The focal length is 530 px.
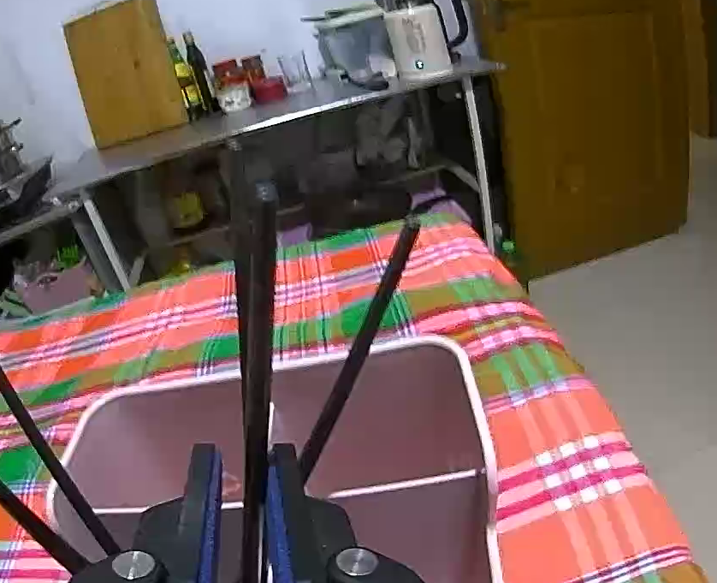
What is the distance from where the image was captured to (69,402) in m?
0.40

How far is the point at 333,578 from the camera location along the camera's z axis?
7.4cm

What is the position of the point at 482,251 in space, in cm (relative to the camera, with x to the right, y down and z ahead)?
(12.5, -4.1, 51.9)

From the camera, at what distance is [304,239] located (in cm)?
149.8

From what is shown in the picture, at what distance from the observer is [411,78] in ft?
3.91

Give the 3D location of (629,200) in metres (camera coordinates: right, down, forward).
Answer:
(0.946, -0.315, 1.628)

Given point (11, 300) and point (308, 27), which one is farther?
point (308, 27)

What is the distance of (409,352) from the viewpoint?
185 mm

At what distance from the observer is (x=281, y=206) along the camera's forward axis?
5.136ft

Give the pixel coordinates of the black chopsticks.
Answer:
(257, 354)

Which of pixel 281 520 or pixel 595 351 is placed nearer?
pixel 281 520

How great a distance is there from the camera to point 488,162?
1.50 metres

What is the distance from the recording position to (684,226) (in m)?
1.76

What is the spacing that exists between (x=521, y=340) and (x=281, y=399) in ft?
0.76

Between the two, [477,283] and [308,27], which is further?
[308,27]

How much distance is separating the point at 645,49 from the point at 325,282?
1.52m

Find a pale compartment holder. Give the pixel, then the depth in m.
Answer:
(478, 440), 0.146 m

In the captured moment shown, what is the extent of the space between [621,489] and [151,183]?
1.47m

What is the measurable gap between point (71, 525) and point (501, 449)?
0.770 feet
